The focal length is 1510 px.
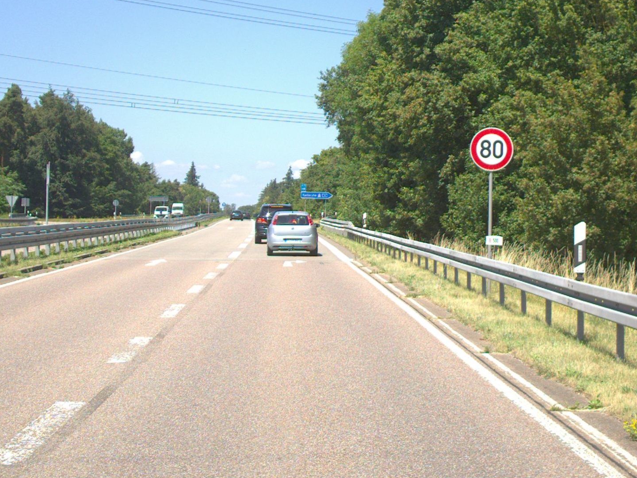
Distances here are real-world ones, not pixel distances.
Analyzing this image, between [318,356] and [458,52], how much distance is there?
3532cm

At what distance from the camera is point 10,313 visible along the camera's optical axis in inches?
859

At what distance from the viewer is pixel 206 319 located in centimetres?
2107

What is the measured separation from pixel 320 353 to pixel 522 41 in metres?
28.4

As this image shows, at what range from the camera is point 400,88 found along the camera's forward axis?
188ft

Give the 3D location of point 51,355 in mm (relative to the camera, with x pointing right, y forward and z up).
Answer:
(-2786, 15786, -1206)

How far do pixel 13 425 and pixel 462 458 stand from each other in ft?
10.7

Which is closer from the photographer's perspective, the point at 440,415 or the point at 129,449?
the point at 129,449

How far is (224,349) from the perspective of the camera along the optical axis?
16.6 meters

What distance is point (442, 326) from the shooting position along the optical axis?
20.1 meters

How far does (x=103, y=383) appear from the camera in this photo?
1332 centimetres

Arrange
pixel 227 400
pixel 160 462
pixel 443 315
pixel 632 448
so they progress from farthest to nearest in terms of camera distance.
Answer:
1. pixel 443 315
2. pixel 227 400
3. pixel 632 448
4. pixel 160 462

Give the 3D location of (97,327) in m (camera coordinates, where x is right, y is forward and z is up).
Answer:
(-2.81, 19.16, -1.12)

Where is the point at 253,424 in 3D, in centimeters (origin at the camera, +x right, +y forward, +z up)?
(-47, 1088, -132)

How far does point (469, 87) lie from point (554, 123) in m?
12.5

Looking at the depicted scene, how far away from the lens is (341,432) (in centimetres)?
1045

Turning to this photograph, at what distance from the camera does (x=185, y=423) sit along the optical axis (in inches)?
423

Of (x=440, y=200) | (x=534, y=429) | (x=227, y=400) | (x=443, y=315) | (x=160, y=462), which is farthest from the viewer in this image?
(x=440, y=200)

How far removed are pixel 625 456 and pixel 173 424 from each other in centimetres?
320

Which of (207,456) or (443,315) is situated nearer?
(207,456)

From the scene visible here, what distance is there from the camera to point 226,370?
14390mm

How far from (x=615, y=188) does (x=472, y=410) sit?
24.4 meters

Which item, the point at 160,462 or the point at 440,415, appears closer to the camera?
the point at 160,462
